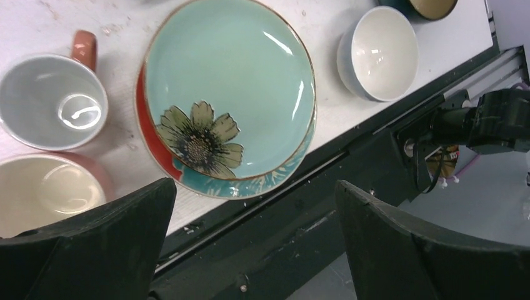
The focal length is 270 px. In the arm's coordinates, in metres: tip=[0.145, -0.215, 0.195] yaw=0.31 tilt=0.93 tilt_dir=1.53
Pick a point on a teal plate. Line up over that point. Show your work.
Teal plate: pixel (229, 78)
Going straight down, the gripper lands at: (199, 164)
Error right in the image ≈ 0.036 m
Error up in the image ≈ 0.098 m
Image right, in the arm's axes = (cos(yaw), sin(yaw)) = (cos(0.31), sin(0.31)) = (0.952, 0.305)
Image up, in the arm's axes = (-sin(yaw), cos(yaw)) = (-0.305, 0.952)
Move = error right × image right + error up × image up = 0.036 × (0.952, 0.305) + 0.098 × (-0.305, 0.952) = (0.004, 0.104) m
Goal = tip + move = (0.145, -0.215) + (0.004, 0.104) = (0.149, -0.111) m
Length of the move = √(0.004² + 0.104²) = 0.104 m
Lined up to begin with (within 0.02 m)? 0.104 ≥ 0.02, so no
